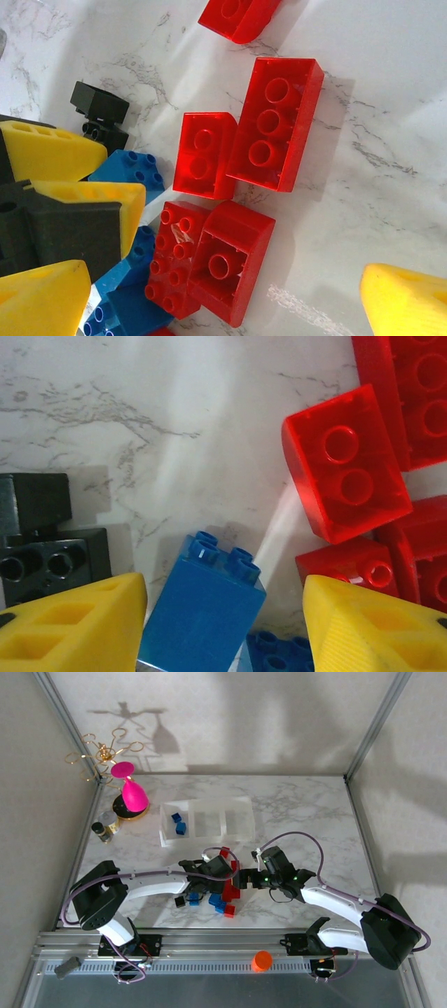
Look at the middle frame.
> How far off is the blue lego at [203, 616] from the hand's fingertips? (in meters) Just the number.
0.012
